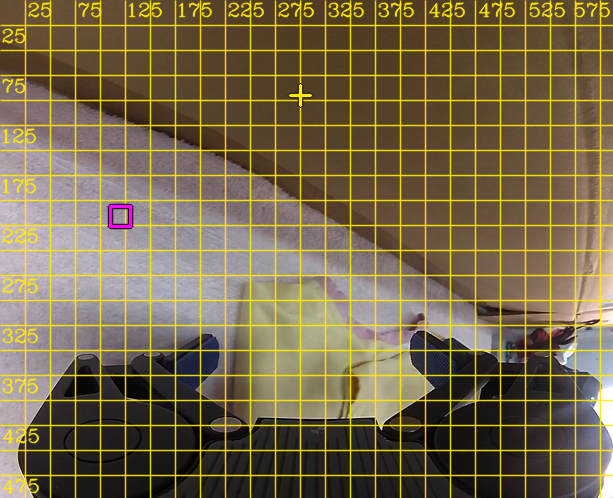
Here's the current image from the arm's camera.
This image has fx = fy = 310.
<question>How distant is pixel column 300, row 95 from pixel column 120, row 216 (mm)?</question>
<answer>98 mm</answer>
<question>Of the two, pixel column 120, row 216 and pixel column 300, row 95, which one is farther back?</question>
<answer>pixel column 120, row 216</answer>
